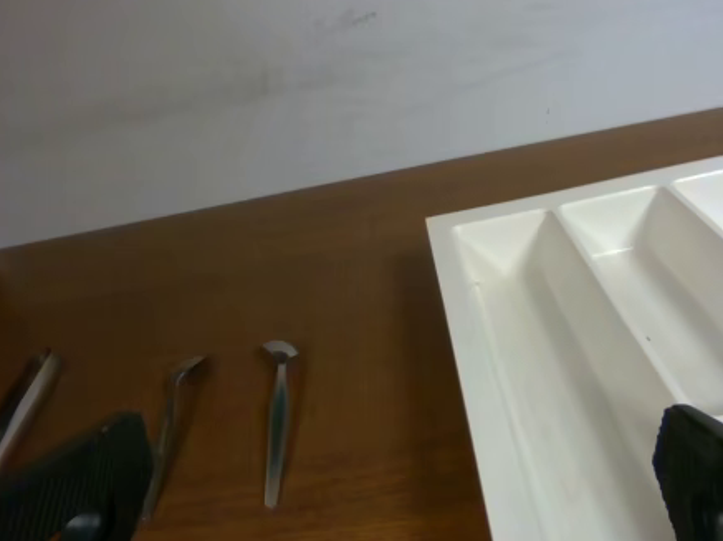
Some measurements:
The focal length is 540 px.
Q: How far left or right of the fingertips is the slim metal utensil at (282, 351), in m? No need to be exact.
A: Taken left-right from the claw, the slim metal utensil at (282, 351) is located 0.09 metres to the left.
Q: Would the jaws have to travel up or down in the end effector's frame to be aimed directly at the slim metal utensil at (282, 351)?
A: In the end effector's frame, the vertical direction toward the slim metal utensil at (282, 351) is down.
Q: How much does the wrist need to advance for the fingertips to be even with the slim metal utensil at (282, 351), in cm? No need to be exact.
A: The gripper's remaining advance to be level with the slim metal utensil at (282, 351) is 24 centimetres.
